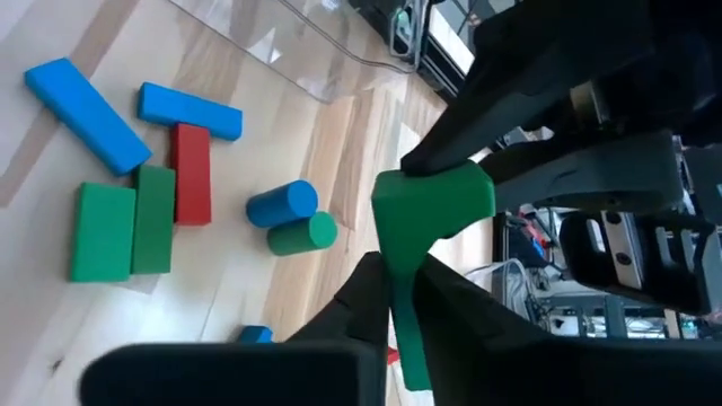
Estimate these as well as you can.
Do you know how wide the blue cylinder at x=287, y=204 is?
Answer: About 2.8 centimeters.
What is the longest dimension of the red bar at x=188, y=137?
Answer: About 7.5 centimeters.
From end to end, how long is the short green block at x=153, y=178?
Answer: About 7.2 centimeters.
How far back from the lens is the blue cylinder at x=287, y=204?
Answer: About 27.7 centimeters.
